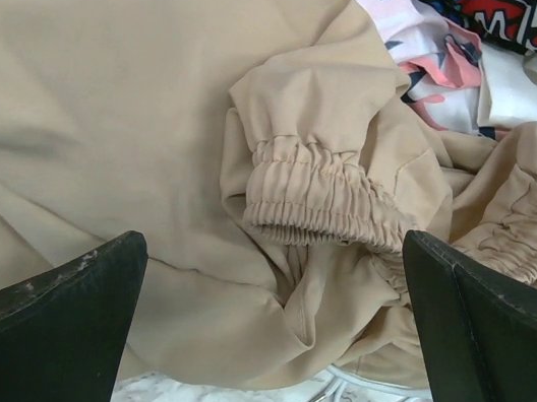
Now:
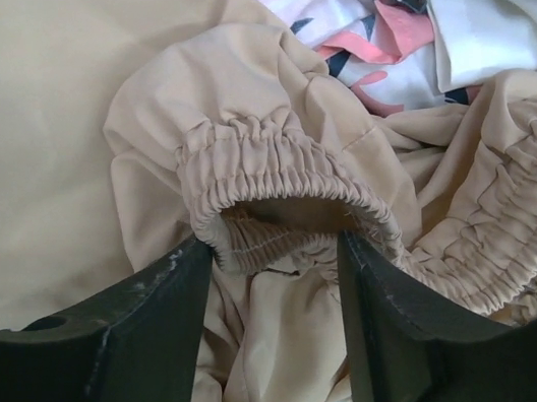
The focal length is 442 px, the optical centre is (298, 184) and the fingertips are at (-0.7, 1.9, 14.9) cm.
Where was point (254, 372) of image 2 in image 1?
[309, 301]
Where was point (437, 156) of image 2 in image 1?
[470, 176]
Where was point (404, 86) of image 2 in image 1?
[453, 114]
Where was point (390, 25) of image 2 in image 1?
[456, 62]
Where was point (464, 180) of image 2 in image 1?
[494, 195]
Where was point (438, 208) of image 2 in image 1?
[470, 215]
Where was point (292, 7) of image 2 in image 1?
[392, 28]
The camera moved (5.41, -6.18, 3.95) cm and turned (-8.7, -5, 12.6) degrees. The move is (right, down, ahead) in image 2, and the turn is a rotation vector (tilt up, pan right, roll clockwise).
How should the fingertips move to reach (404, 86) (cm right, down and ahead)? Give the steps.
Match in image 1: (453, 114)
Lens distortion: small
Corrected for the turn = (453, 114) rotated by (8.7, 5, -12.6) degrees = (477, 0)
Disparity in y = 0 - 86 = -86 px
Pixels from centre = 0 - 184 = -184 px
Depth = (focal length * move down - pixels from centre * move ahead) / disparity = (442 * (-6.18) - (-184) * 3.95) / (-86) = (-2731.56 - (-726.8)) / (-86) = -2004.76 / (-86) = 23.3 cm
Right of the camera = (x - centre x) * depth / focal length = (404 - 298) * 23.3 / 442 = 5.6 cm
Down from the camera = (y - centre y) * depth / focal length = (86 - 184) * 23.3 / 442 = -5.2 cm
From the fingertips = (right, down, depth) - fingertips = (5.6, -5.2, 23.3) - (-0.7, 1.9, 14.9) = (6.3, -7.1, 8.4) cm
Between the fingers? no
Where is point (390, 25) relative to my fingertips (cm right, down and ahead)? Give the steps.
Match in image 1: (456, 62)
Lens distortion: small
Corrected for the turn = (456, 62) rotated by (8.7, 5, -12.6) degrees = (471, -59)
Disparity in y = -59 - 25 = -84 px
Pixels from centre = -59 - 184 = -243 px
Depth = (focal length * move down - pixels from centre * move ahead) / disparity = (442 * (-6.18) - (-243) * 3.95) / (-84) = (-2731.56 - (-959.85)) / (-84) = -1771.71 / (-84) = 21.1 cm
Right of the camera = (x - centre x) * depth / focal length = (390 - 298) * 21.1 / 442 = 4.4 cm
Down from the camera = (y - centre y) * depth / focal length = (25 - 184) * 21.1 / 442 = -7.6 cm
From the fingertips = (right, down, depth) - fingertips = (4.4, -7.6, 21.1) - (-0.7, 1.9, 14.9) = (5.1, -9.5, 6.2) cm
Between the fingers? no
